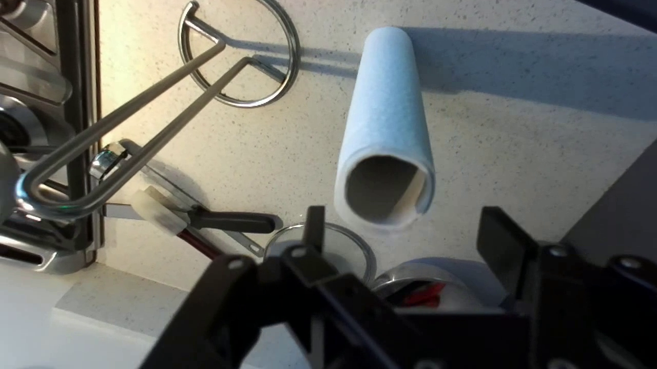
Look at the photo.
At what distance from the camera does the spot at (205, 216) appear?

Roughly 565 mm from the viewpoint.

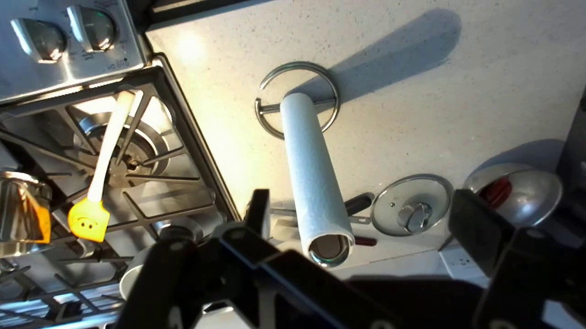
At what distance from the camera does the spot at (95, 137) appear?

Roughly 538 mm from the viewpoint.

